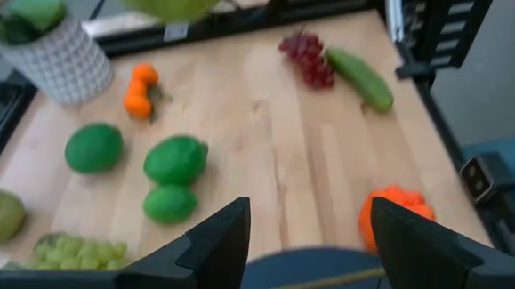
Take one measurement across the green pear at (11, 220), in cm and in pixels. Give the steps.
Actual size ~ 6.1 cm
Endpoints: (11, 193), (11, 236)
Apparent size = 236 - 193 = 43 px
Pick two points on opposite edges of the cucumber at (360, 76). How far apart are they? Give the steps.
Actual size ~ 3.7 cm
Endpoints: (352, 85), (370, 68)
Apparent size = sqrt((370 - 352)**2 + (85 - 68)**2) = 25 px
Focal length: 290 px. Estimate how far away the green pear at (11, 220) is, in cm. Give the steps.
Distance = focal length * actual size / apparent size = 290 * 6.1 / 43 = 41.1 cm
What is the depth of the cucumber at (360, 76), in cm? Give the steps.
Distance = focal length * actual size / apparent size = 290 * 3.7 / 25 = 42.9 cm
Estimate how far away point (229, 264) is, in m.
0.08
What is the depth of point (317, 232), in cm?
35.1
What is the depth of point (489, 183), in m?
0.30
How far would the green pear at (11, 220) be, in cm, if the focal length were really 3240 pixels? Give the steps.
Distance = focal length * actual size / apparent size = 3240 * 6.1 / 43 = 459.6 cm
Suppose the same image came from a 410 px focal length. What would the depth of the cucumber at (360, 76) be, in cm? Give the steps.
Distance = focal length * actual size / apparent size = 410 * 3.7 / 25 = 60.7 cm
